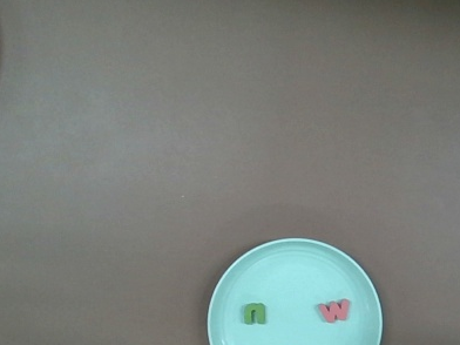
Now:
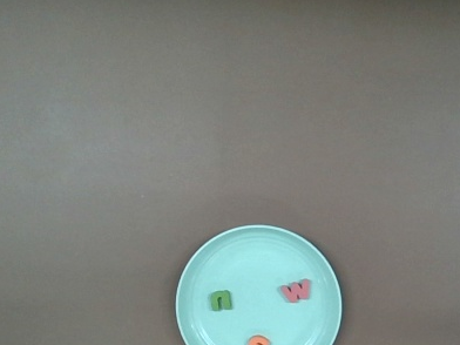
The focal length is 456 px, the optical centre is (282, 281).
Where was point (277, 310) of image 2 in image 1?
[312, 329]
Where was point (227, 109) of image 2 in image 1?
[281, 115]
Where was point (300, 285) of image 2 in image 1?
[339, 305]
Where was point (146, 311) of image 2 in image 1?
[173, 317]
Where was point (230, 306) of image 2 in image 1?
[263, 321]
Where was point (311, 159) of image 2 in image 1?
[363, 175]
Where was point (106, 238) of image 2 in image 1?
[139, 237]
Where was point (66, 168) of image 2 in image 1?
[105, 159]
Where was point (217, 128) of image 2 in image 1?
[269, 134]
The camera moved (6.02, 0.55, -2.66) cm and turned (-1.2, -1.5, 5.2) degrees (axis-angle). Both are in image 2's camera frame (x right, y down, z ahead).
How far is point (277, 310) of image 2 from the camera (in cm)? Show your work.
In image 1: (312, 329)
Lens distortion: small
Corrected for the turn = (312, 329) rotated by (1.2, 1.5, -5.2) degrees = (328, 316)
Shift in x = 328 - 277 = 51 px
Pixels from centre = 328 - 282 = 46 px
Depth = (focal length * move right - pixels from centre * move ahead) / shift = (456 * 6.02 - 46 * (-2.66)) / 51 = (2745.12 - (-122.36)) / 51 = 2867.48 / 51 = 56.2 cm
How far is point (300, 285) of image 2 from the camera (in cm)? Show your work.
In image 1: (339, 305)
Lens distortion: small
Corrected for the turn = (339, 305) rotated by (1.2, 1.5, -5.2) degrees = (353, 290)
Shift in x = 353 - 300 = 53 px
Pixels from centre = 353 - 282 = 71 px
Depth = (focal length * move right - pixels from centre * move ahead) / shift = (456 * 6.02 - 71 * (-2.66)) / 53 = (2745.12 - (-188.86)) / 53 = 2933.98 / 53 = 55.4 cm
